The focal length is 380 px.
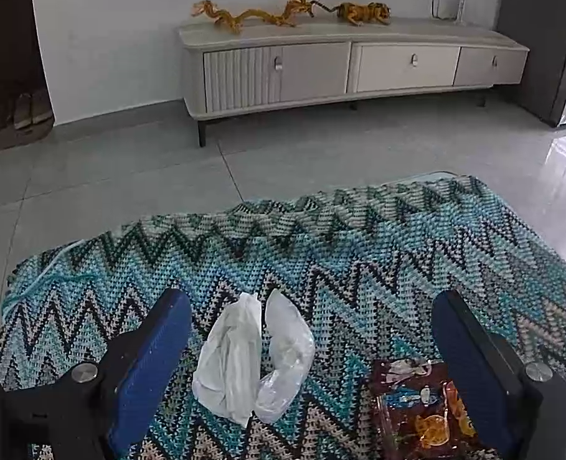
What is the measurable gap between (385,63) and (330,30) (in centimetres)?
29.0

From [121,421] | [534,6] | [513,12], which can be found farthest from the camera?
[513,12]

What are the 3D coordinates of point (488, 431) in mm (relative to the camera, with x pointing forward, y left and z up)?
(71, -46, -48)

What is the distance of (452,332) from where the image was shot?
98 mm

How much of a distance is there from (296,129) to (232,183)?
0.447 meters

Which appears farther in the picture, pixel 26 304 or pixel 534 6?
pixel 534 6

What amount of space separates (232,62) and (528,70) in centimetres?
168.7

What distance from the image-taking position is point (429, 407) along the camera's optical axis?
24.5 centimetres

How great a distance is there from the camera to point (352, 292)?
0.346 m

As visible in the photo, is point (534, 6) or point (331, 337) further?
point (534, 6)

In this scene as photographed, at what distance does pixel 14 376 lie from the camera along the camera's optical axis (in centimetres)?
25.3

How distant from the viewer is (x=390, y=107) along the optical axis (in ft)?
5.685

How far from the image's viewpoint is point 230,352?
0.923 ft

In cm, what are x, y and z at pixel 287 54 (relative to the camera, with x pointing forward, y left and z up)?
(128.9, -0.9, 63.3)

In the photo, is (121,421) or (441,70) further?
(441,70)

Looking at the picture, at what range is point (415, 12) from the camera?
1.617 m

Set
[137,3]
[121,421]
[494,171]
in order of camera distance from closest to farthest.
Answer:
[121,421] < [137,3] < [494,171]

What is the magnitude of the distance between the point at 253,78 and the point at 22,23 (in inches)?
54.93

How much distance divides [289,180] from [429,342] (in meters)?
1.015

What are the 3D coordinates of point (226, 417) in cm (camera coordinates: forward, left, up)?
(25.2, 4.2, -13.6)

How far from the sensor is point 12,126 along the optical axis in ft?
5.136

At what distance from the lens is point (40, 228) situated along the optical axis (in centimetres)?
107.5

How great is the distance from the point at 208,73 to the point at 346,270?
1.099 m
